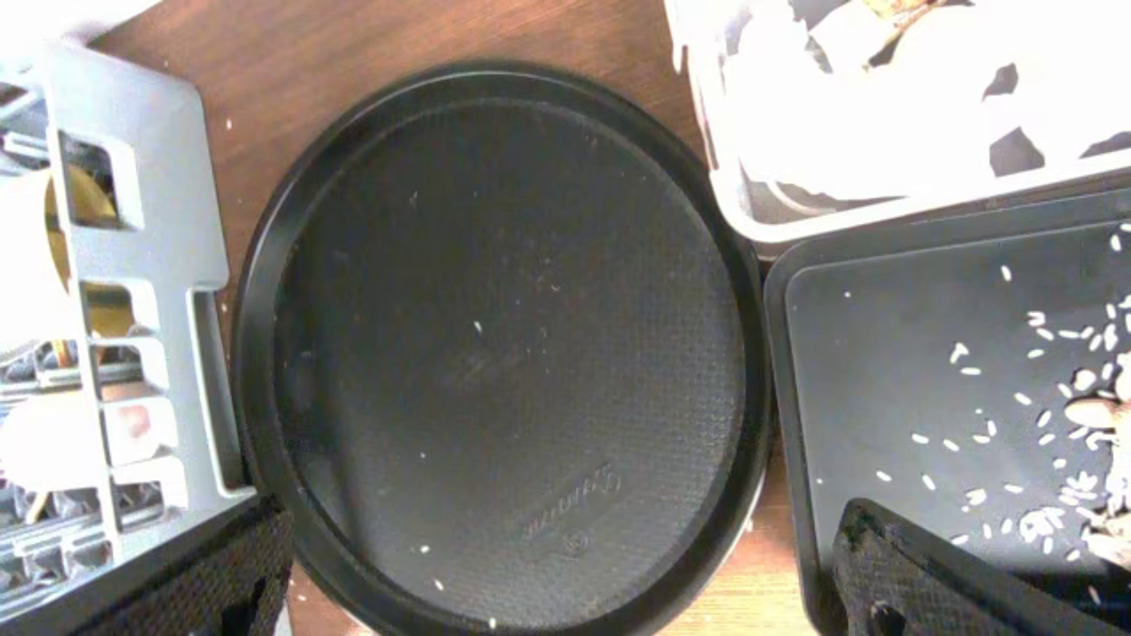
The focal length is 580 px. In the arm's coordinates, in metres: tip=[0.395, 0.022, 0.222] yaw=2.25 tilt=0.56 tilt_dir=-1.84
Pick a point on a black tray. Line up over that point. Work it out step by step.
Black tray: at (889, 292)
Going straight down, the gripper lands at: (708, 390)
Offset right in the picture ≈ 0.086 m
Offset up in the picture ≈ 0.050 m
Picture right, in the arm's axes = (cos(yaw), sin(yaw)) = (cos(2.25), sin(2.25)) = (-0.628, 0.778)
Picture up, in the arm's axes = (-sin(yaw), cos(yaw)) = (-0.778, -0.628)
Move = offset right * picture right + offset up * picture up = 0.086 * (-0.628, 0.778) + 0.050 * (-0.778, -0.628) = (-0.093, 0.036) m
Target = tip + move = (0.395, 0.022) + (-0.093, 0.036) = (0.302, 0.058) m
Distance to move = sqrt((-0.093)^2 + 0.036^2) = 0.100 m
Lined up already (within 0.02 m)? 0.100 >= 0.02, so no
